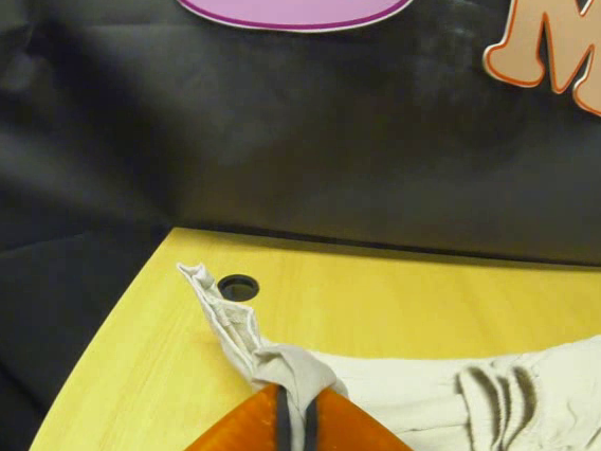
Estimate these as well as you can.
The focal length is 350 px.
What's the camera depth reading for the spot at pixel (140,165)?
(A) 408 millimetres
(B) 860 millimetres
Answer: (A) 408 millimetres
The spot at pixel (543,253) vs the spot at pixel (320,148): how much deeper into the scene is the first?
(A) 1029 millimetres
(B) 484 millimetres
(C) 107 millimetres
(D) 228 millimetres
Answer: (C) 107 millimetres
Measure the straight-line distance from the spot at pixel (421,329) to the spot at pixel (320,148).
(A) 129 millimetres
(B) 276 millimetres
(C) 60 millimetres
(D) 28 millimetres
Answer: (B) 276 millimetres
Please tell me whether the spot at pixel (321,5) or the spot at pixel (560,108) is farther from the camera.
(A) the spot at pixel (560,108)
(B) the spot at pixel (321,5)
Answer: (A) the spot at pixel (560,108)
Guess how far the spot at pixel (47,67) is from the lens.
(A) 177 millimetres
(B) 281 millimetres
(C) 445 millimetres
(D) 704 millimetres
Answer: (B) 281 millimetres
